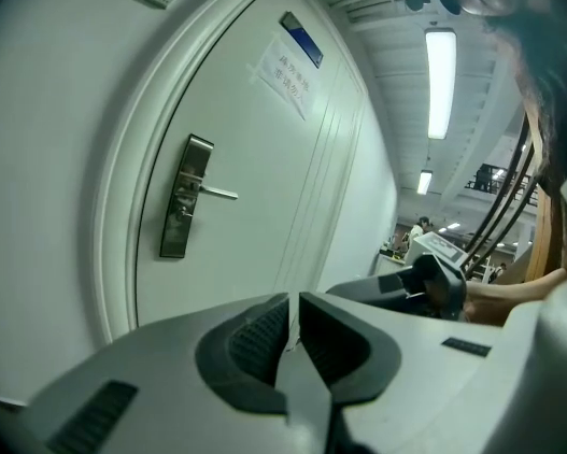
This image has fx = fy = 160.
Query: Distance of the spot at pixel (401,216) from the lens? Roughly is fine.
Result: 373 cm
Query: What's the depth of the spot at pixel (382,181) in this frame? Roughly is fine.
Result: 183 cm
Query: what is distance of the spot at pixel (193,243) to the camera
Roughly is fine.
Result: 45 cm
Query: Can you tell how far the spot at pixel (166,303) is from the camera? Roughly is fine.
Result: 42 cm
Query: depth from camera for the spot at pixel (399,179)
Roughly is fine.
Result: 309 cm
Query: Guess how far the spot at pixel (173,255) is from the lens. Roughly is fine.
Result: 41 cm
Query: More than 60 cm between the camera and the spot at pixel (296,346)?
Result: yes
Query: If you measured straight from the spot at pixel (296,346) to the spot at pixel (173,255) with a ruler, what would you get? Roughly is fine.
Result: 127 cm
